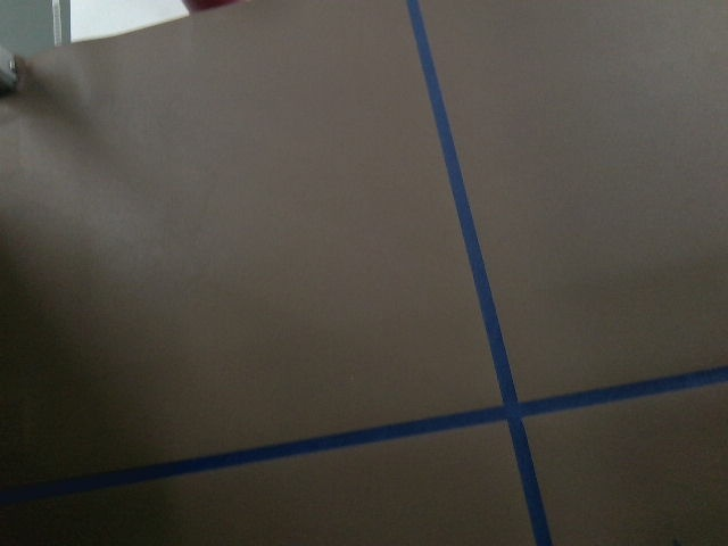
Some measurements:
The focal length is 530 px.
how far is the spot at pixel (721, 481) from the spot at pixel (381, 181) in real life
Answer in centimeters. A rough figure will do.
Around 30 cm.
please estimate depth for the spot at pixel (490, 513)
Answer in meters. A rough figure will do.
Around 0.35 m.
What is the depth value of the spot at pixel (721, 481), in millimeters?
Around 334 mm.
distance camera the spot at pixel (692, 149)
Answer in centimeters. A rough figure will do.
Around 38 cm.
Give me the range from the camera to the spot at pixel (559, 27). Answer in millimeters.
Around 414 mm.
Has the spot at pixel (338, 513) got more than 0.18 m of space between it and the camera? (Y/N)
Y.
